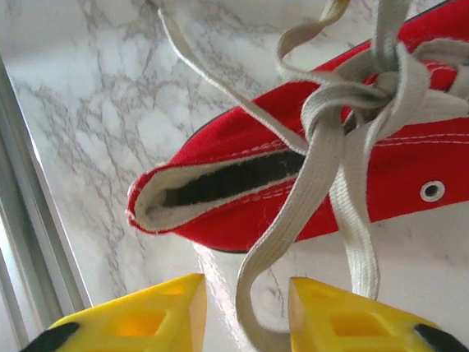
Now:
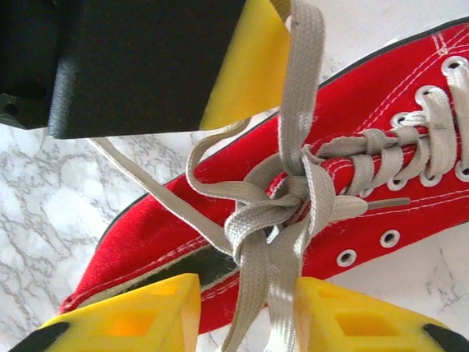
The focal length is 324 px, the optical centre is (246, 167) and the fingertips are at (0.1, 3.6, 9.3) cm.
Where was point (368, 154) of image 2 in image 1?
out of view
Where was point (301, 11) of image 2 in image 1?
out of view
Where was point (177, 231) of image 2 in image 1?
[254, 136]
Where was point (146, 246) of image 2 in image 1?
[222, 144]
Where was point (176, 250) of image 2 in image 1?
[250, 149]
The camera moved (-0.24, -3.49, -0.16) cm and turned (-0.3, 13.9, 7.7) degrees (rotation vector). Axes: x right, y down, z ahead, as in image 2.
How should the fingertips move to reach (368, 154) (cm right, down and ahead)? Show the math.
Match in image 1: out of view, so can't triangulate
Depth ≈ 11.4 cm
Right of the camera = (x − centre x) × depth / focal length = (368 − 246) × 11.4 / 324 = 4.3 cm
Down from the camera = (y − centre y) × depth / focal length = (154 − 167) × 11.4 / 324 = -0.5 cm
From the fingertips = (right, down, depth) − fingertips = (4.3, -0.5, 11.4) − (0.1, 3.6, 9.3) = (4.2, -4.1, 2.1) cm
Between the fingers? no
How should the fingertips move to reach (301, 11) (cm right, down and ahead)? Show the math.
Match in image 1: out of view, so can't triangulate
Depth ≈ 7.8 cm
Right of the camera = (x − centre x) × depth / focal length = (301 − 246) × 7.8 / 324 = 1.3 cm
Down from the camera = (y − centre y) × depth / focal length = (11 − 167) × 7.8 / 324 = -3.8 cm
From the fingertips = (right, down, depth) − fingertips = (1.3, -3.8, 7.8) − (0.1, 3.6, 9.3) = (1.2, -7.4, -1.5) cm
Between the fingers? no
